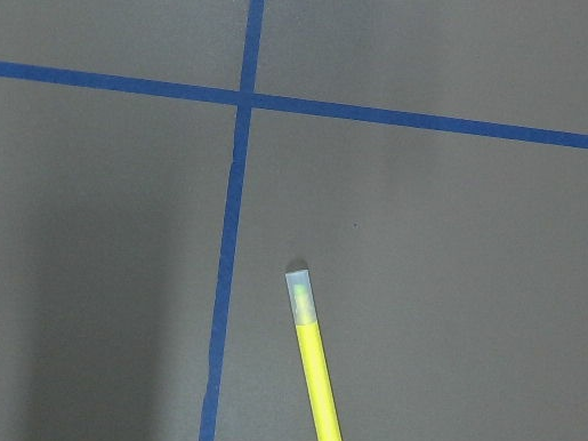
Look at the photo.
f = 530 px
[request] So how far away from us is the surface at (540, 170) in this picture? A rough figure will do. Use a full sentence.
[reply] Judging by eye, the surface at (540, 170) is 382 millimetres from the camera.
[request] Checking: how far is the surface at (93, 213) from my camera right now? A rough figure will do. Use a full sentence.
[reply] Measured from the camera, the surface at (93, 213) is 357 millimetres away.
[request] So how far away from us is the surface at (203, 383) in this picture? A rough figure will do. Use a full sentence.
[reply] Along the camera's viewing axis, the surface at (203, 383) is 363 millimetres out.
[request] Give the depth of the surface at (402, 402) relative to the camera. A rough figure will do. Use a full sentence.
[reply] The z-distance from the camera to the surface at (402, 402) is 374 millimetres.
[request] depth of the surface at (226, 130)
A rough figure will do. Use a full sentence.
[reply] The surface at (226, 130) lies at roughly 365 millimetres from the camera.
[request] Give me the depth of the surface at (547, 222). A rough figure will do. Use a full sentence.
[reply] The range from the camera to the surface at (547, 222) is 383 millimetres.
